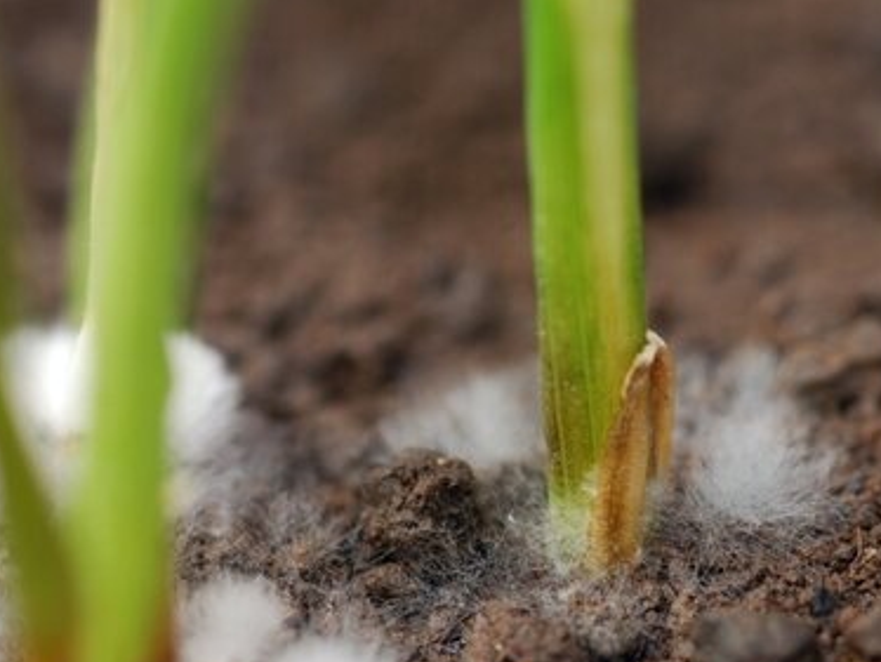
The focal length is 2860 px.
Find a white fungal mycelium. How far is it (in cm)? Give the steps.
Pixel: (712, 437)
Edges: (387, 418), (830, 455)
Span in pixels = √((830 - 387)² + (455 - 418)²) = 445 px
Real span ≈ 2.4 cm
Depth = focal length × real span / span in pixels = 2860 × 2.4 / 445 = 15.4 cm
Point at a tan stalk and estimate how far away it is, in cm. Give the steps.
Pixel: (632, 458)
Edges: (606, 568), (660, 338)
Span in pixels = √((660 - 606)² + (568 - 338)²) = 236 px
Real span ≈ 1.1 cm
Depth = focal length × real span / span in pixels = 2860 × 1.1 / 236 = 13.3 cm
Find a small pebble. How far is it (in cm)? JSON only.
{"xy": [754, 656], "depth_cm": 13.0}
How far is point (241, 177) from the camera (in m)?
0.20
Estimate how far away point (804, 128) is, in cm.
20.0
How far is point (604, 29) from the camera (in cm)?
12.8
